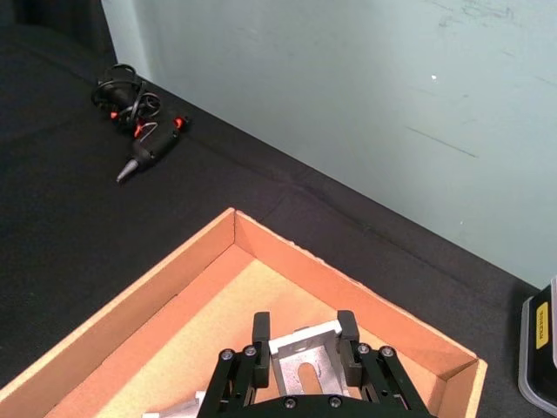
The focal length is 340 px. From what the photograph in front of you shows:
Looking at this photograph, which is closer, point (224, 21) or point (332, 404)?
point (332, 404)

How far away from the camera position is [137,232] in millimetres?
292

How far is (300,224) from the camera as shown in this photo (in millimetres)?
321

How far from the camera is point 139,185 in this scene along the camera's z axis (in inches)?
13.10

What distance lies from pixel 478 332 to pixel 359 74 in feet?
1.475

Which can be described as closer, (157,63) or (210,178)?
(210,178)

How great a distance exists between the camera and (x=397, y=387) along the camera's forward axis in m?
0.122

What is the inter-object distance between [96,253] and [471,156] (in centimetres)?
52.8

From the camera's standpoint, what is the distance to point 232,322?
0.243 meters

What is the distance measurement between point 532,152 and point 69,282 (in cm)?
57.5

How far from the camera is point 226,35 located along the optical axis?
0.710m

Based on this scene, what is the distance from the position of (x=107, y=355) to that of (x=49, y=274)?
8.6 centimetres

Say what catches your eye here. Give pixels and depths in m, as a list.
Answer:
- silver angle iron (302, 348): 0.154 m

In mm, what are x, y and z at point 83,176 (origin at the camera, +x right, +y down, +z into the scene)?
(-190, -33, 332)

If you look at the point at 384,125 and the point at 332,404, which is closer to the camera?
the point at 332,404

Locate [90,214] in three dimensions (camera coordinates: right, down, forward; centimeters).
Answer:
(-16.5, 0.4, 30.0)

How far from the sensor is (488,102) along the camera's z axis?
47.8 cm

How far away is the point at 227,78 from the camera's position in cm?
77.4
